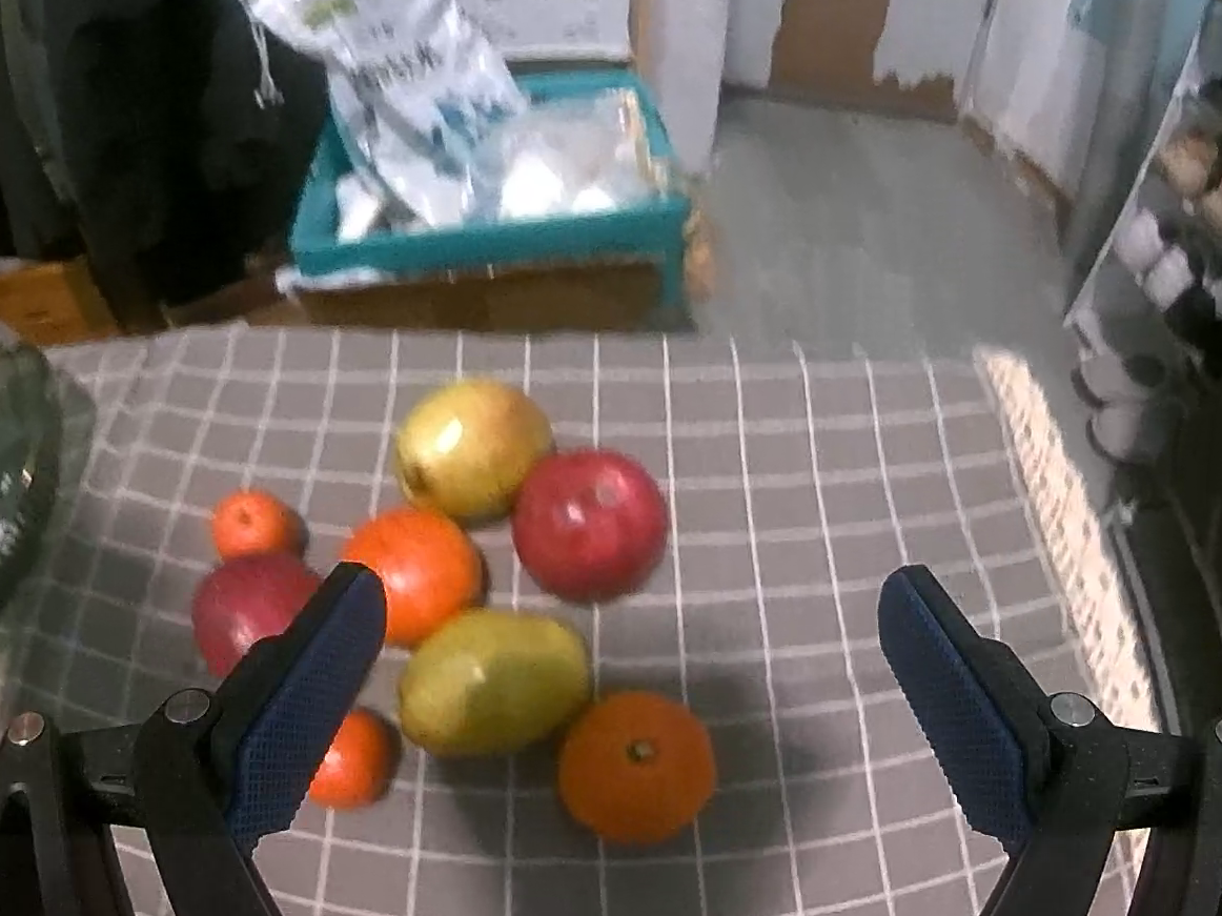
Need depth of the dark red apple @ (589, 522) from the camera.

Its depth is about 27.0 cm.

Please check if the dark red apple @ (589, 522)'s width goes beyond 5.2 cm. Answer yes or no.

yes

